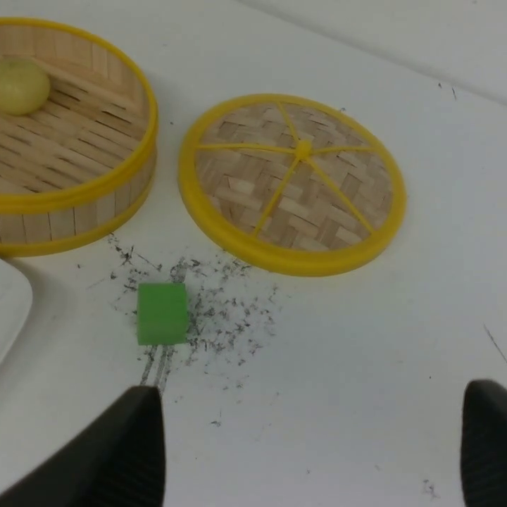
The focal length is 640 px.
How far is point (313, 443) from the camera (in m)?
0.465
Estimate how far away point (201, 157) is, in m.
0.586
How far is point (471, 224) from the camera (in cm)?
63.8
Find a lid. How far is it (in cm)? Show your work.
Position in the image: (291, 182)
Edges: (182, 149), (400, 222)
Apparent span = √((400 - 182)² + (222 - 149)²) = 230 px
Actual span ≈ 21.3 cm
Depth = focal length × actual span / apparent span = 640 × 21.3 / 230 = 59.3 cm
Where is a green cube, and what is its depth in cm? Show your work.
Position in the image: (163, 321)
Edges: (163, 283), (163, 344)
Apparent span = 344 - 283 = 61 px
Actual span ≈ 4.6 cm
Depth = focal length × actual span / apparent span = 640 × 4.6 / 61 = 48.3 cm
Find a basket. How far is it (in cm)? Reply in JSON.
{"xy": [29, 182], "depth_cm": 51.4}
